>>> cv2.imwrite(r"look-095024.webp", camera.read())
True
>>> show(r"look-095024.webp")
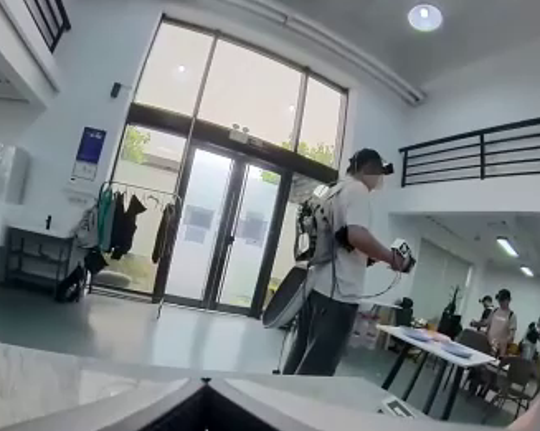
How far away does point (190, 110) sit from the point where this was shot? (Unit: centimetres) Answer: 339 cm.
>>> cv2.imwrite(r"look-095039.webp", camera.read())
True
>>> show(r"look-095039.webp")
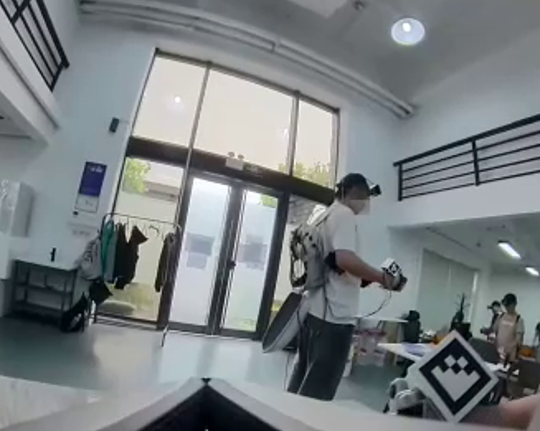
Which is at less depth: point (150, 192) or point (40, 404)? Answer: Point (40, 404).
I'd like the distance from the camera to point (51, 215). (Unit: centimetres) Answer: 234 cm.
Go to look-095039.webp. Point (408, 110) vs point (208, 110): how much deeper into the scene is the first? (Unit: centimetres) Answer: 98 cm.
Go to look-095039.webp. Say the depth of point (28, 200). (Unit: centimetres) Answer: 217 cm.
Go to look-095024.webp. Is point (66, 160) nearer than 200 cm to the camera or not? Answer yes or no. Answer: No.
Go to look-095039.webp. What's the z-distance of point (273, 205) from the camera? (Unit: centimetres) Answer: 404 cm.
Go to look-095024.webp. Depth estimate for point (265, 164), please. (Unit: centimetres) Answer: 391 cm.
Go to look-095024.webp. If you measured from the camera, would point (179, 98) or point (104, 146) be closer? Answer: Point (104, 146).
